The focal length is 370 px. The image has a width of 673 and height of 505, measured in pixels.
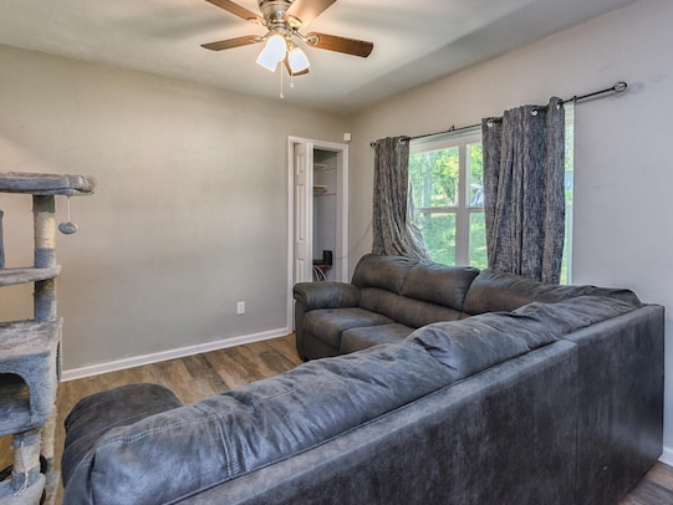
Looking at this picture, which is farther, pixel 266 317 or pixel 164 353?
pixel 266 317

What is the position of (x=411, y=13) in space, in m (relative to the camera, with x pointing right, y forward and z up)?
(0.44, 2.24, 1.44)

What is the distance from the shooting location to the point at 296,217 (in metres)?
4.09

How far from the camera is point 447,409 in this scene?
937mm

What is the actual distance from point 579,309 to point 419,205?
213 centimetres

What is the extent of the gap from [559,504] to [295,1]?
2349 mm

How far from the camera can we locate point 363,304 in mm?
3441

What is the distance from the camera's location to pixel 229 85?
3.40 metres

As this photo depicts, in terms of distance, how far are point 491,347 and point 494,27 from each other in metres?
2.22

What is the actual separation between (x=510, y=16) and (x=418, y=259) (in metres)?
1.96

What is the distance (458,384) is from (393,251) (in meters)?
2.67

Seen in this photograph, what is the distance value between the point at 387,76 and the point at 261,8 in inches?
60.4

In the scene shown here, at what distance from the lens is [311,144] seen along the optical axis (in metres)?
4.06

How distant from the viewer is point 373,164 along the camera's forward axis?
4020 mm

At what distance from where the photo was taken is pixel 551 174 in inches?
96.0

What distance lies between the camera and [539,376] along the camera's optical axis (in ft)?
3.90

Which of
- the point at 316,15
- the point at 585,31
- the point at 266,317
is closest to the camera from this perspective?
the point at 316,15

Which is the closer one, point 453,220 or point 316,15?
point 316,15

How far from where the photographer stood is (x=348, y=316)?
3.05 meters

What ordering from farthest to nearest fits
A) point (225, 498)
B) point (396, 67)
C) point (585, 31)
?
point (396, 67) > point (585, 31) > point (225, 498)

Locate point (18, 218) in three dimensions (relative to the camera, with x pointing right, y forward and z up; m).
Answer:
(-2.38, 2.65, 0.26)

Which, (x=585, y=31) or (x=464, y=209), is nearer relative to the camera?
(x=585, y=31)

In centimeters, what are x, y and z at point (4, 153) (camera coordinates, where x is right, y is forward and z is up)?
(-241, 257, 72)
